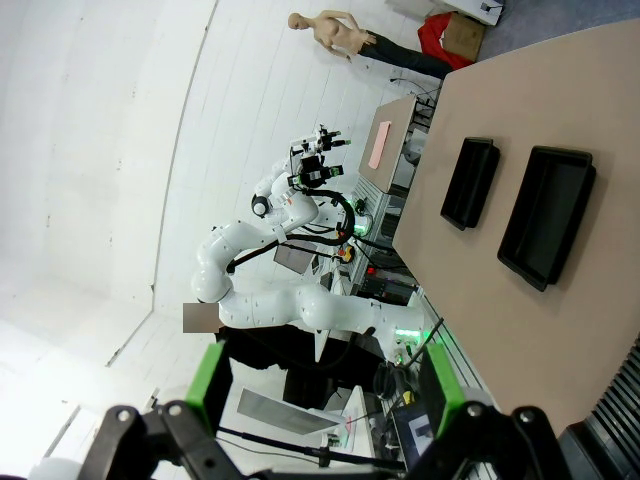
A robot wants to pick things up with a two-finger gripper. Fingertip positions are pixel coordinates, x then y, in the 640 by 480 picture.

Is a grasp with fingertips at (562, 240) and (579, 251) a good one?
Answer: Yes

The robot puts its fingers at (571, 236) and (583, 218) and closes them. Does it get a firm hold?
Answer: No

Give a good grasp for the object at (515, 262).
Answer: [[569, 170], [571, 147]]

